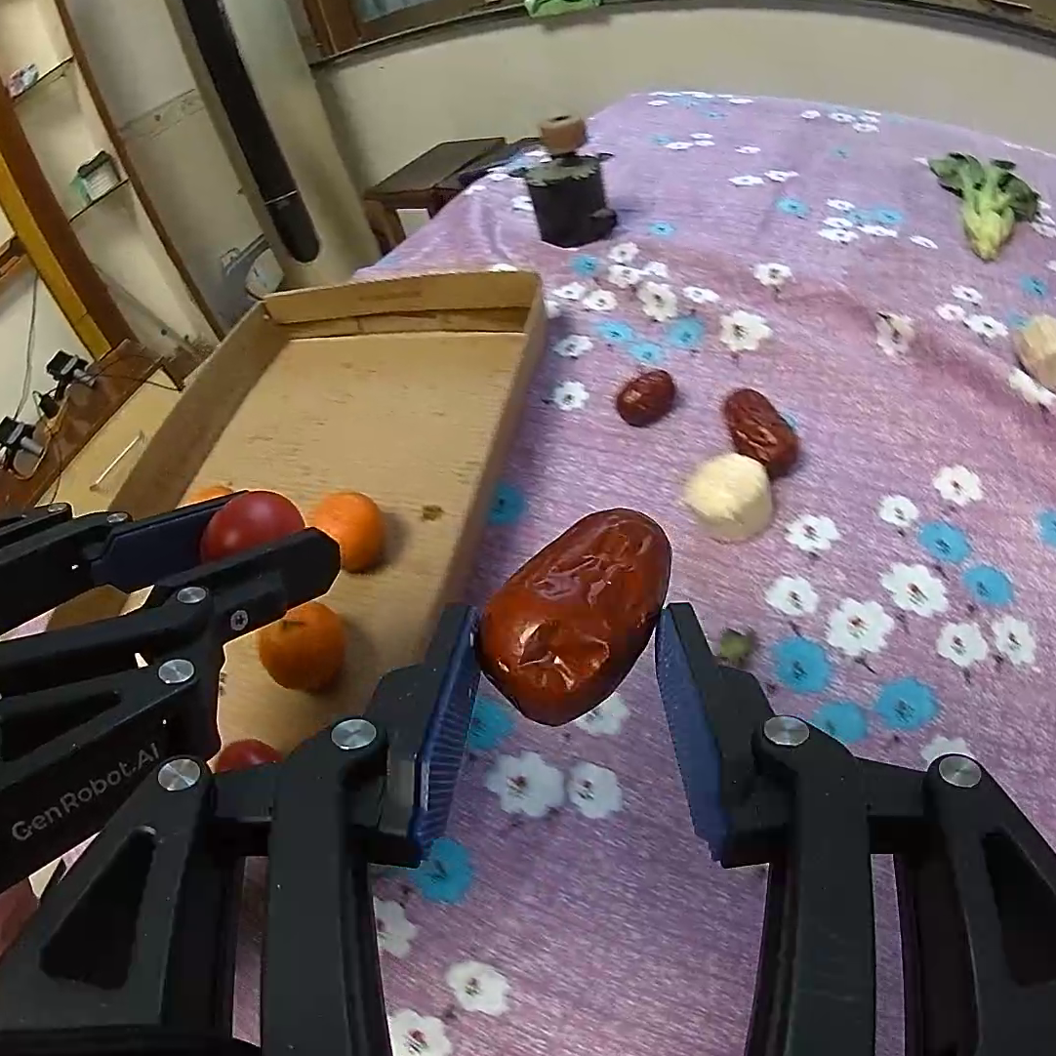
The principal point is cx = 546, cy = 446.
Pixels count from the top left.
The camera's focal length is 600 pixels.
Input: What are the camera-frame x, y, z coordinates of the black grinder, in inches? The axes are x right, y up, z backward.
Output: 0.2, 7.3, -15.4
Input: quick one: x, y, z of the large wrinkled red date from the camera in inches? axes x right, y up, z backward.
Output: 0.1, -1.1, -4.2
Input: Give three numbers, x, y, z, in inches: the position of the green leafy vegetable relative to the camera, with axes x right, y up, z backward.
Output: 12.2, 7.6, -13.1
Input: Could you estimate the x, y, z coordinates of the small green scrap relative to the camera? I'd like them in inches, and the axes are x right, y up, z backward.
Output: 2.4, -2.5, -7.8
